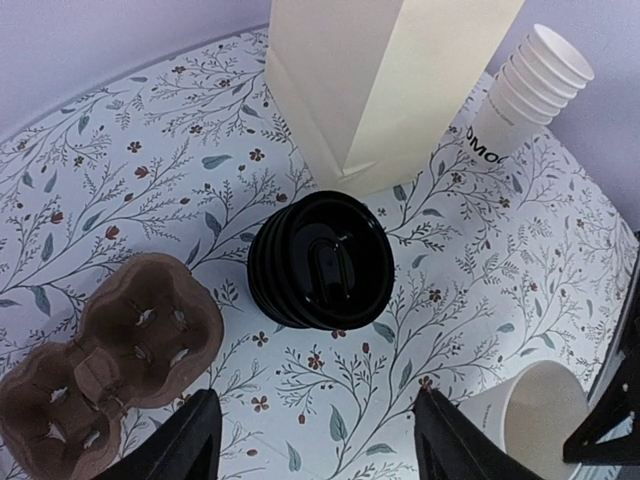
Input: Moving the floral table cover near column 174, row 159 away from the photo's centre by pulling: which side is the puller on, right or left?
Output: Left.
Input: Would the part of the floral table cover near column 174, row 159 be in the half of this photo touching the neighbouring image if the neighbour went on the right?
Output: No.
